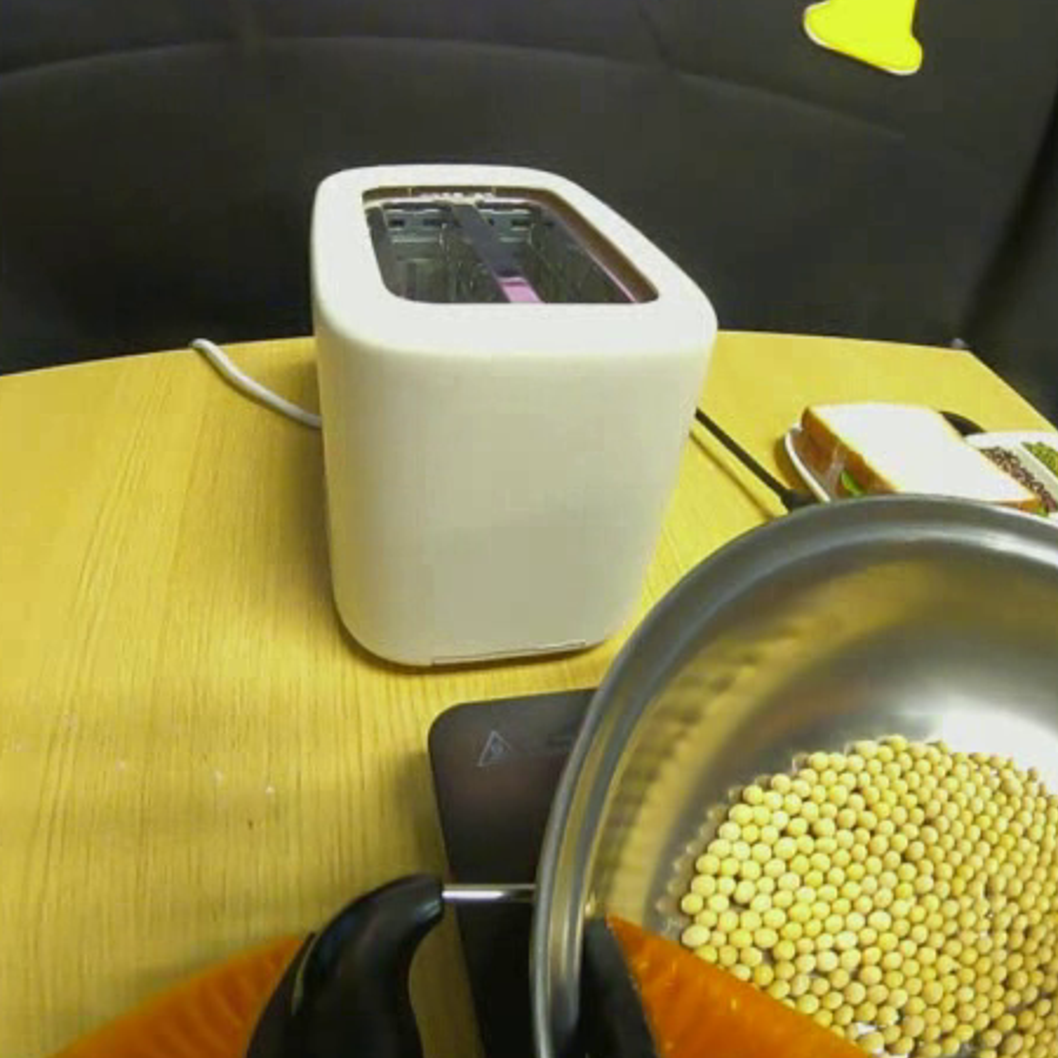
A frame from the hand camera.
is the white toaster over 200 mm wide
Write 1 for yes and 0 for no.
0
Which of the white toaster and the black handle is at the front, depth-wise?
the black handle
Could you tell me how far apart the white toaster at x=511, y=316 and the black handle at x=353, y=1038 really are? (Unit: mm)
191 mm
